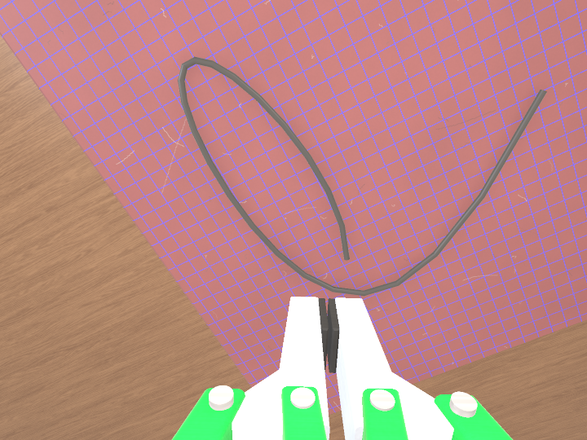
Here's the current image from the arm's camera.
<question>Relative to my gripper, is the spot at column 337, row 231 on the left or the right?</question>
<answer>Relative to my fingers, the spot at column 337, row 231 is on my right.</answer>
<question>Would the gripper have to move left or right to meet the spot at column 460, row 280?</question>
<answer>The lateral correction needed for the spot at column 460, row 280 is to the right.</answer>
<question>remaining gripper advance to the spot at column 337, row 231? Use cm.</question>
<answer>In the gripper's forward direction, the gap from the tips to the spot at column 337, row 231 measures 12.0 centimeters.</answer>
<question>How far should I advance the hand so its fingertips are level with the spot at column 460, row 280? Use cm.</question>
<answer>Projected onto the approach axis, the distance from the fingertips to the spot at column 460, row 280 comes to 12.0 centimeters.</answer>
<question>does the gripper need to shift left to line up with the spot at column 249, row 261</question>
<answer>yes</answer>
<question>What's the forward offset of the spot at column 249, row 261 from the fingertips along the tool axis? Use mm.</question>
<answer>Looking down the gripper's axis, the fingertips are behind the spot at column 249, row 261 by 120 millimeters.</answer>
